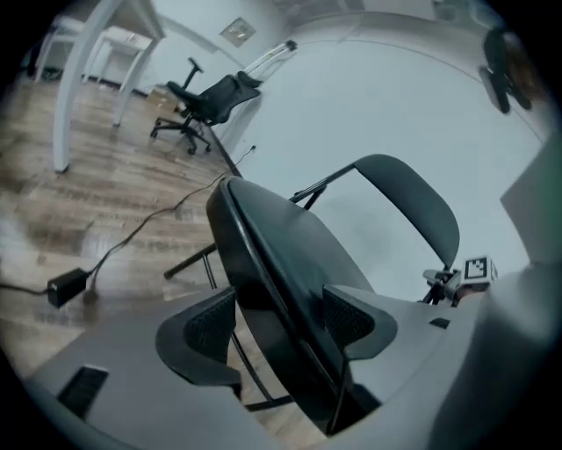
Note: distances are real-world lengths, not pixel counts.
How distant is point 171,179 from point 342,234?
102.2 centimetres

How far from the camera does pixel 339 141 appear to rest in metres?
0.715

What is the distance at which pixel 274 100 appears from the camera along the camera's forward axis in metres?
1.132

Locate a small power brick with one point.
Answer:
(66, 286)

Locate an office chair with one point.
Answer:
(206, 102)

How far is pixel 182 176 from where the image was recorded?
0.722 m

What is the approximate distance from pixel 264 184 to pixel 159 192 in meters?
0.720

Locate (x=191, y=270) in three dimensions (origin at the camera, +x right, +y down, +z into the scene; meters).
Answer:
(-0.339, 0.180, 0.434)

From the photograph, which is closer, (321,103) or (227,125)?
(321,103)

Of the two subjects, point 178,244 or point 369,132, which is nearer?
point 178,244

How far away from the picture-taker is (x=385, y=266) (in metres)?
0.513

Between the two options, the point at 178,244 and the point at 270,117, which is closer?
the point at 178,244

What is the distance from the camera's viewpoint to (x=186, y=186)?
0.696 m

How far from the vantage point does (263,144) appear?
1111 millimetres

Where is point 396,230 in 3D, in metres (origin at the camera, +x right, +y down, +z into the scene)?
(0.543, 0.036, 0.507)

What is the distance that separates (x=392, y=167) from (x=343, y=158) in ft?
1.309

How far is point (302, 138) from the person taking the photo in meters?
0.877

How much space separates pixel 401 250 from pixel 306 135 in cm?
93.4

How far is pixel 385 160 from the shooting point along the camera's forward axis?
0.365 m
